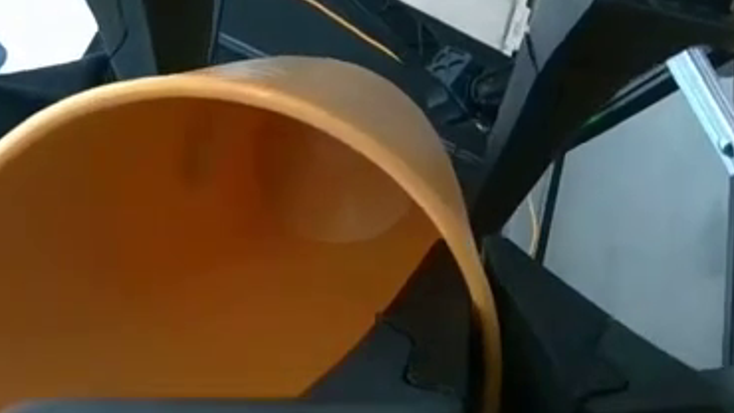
Measured from the camera, is the point at (496, 42) farther than the point at (68, 114)? Write 1 for yes and 0 for no.
Answer: 1
I want to know how far the point at (135, 271) is from the camera. Use inches.
Answer: approx. 5.3 inches
Along the viewing direction, how far away is the point at (475, 62), in inches?
Answer: approx. 26.0 inches
